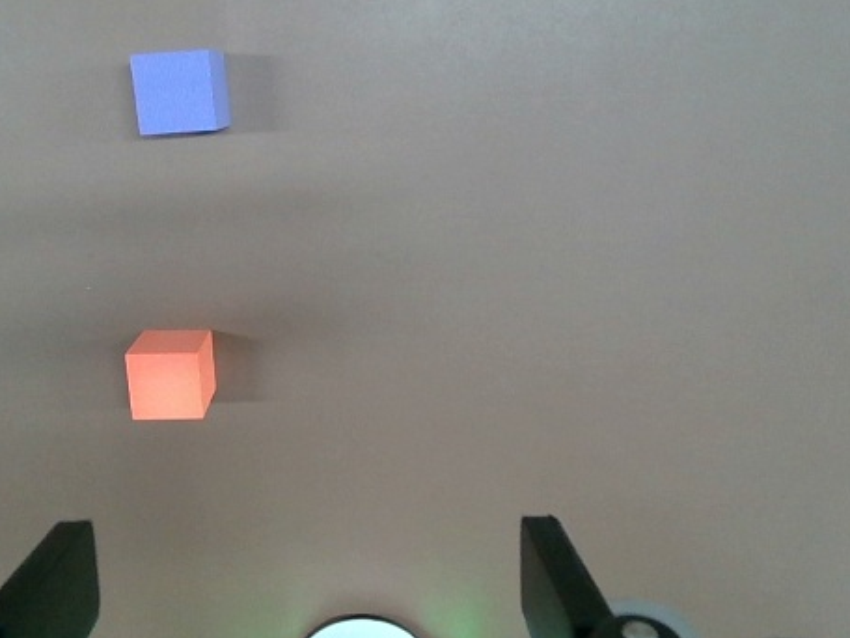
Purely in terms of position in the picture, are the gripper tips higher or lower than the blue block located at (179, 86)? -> lower
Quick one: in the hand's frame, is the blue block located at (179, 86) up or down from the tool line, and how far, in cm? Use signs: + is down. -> -15.1
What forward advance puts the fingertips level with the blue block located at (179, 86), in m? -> 0.402
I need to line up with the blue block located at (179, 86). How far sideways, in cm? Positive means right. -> -11.9
